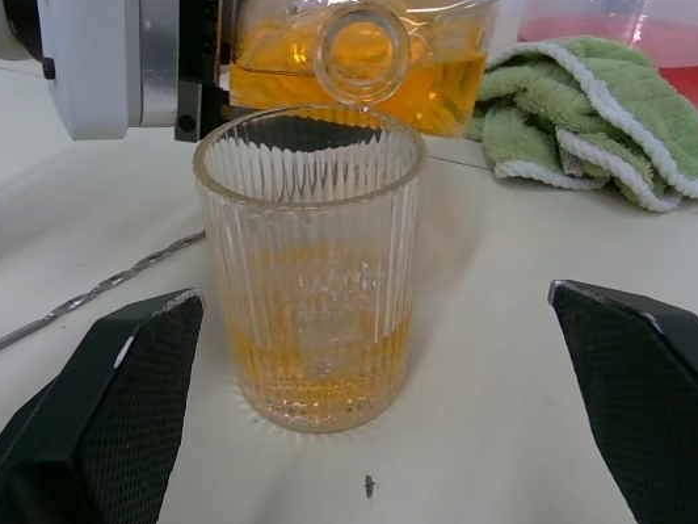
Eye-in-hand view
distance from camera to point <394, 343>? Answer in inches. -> The camera is 6.9 in from point <394, 343>.
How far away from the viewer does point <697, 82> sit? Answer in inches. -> It's 14.6 in away.
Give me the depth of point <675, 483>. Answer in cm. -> Estimated at 7.0 cm.
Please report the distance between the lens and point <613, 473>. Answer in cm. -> Estimated at 8.5 cm.
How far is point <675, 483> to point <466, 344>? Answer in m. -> That's roughly 0.140 m.
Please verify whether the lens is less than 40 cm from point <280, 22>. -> yes
